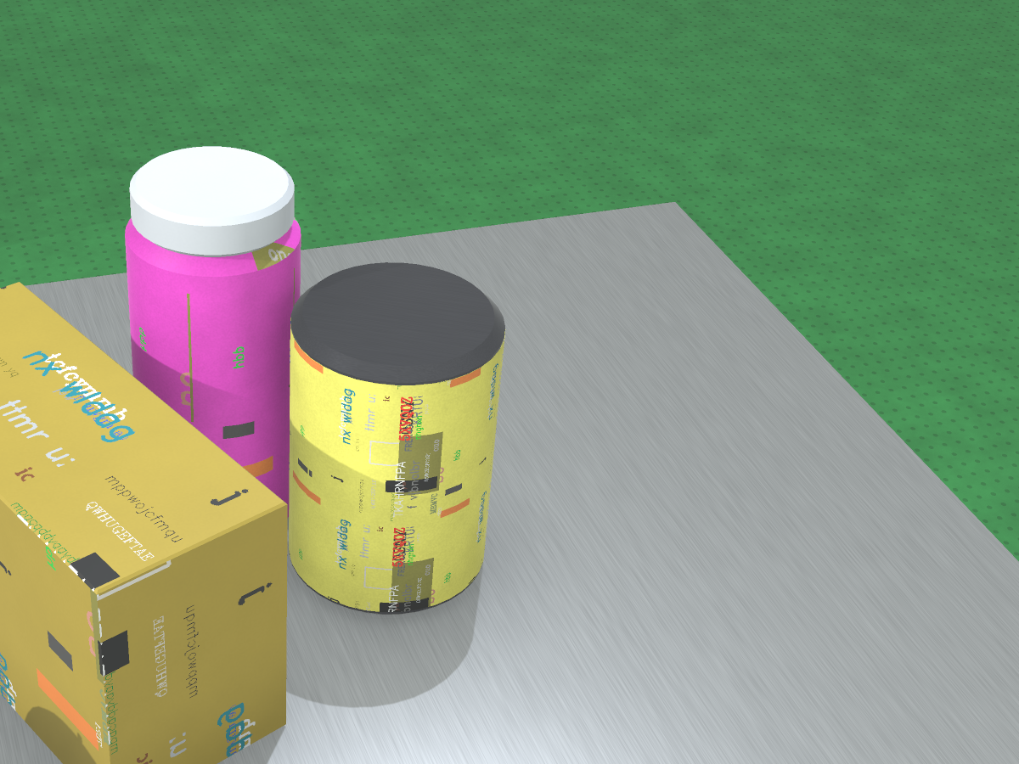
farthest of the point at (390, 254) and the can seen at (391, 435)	point at (390, 254)
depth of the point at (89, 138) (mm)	2691
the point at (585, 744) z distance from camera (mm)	564
